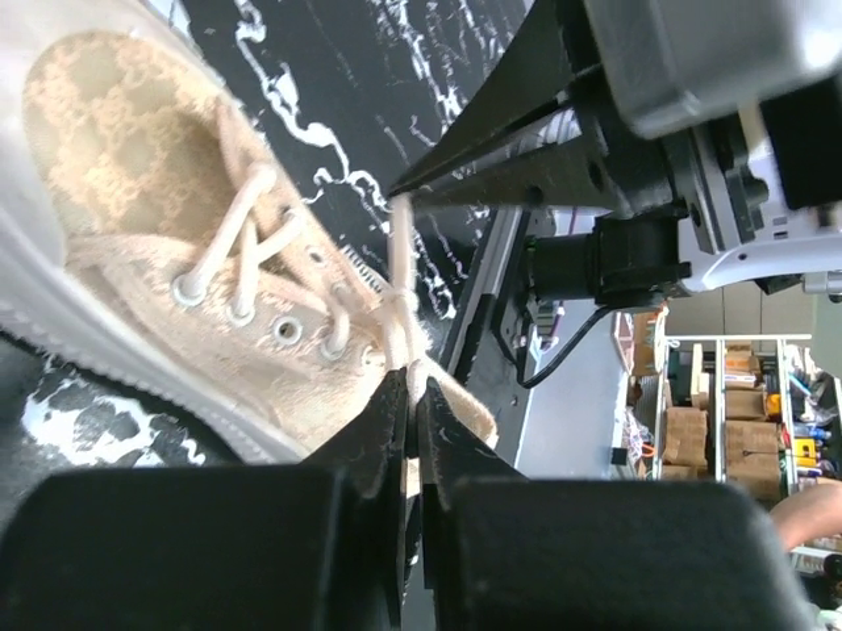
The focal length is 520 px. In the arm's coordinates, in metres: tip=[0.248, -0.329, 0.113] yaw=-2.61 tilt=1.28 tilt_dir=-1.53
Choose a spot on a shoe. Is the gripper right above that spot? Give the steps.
Shoe: pixel (167, 262)
Where the gripper would land: (332, 386)
Error right in the image ≈ -0.049 m
Error up in the image ≈ 0.032 m
Image right, in the arm's axes = (cos(yaw), sin(yaw)) = (cos(-2.61), sin(-2.61)) = (-0.862, -0.507)
Image up, in the arm's axes = (-sin(yaw), cos(yaw)) = (0.507, -0.862)
Move = error right × image right + error up × image up = -0.049 × (-0.862, -0.507) + 0.032 × (0.507, -0.862) = (0.058, -0.003) m
Goal = tip + move = (0.248, -0.329) + (0.058, -0.003) = (0.306, -0.332) m
Distance to move = √(0.058² + (-0.003)²) = 0.058 m
Lined up (within 0.02 m)? 0.058 ≥ 0.02, so no
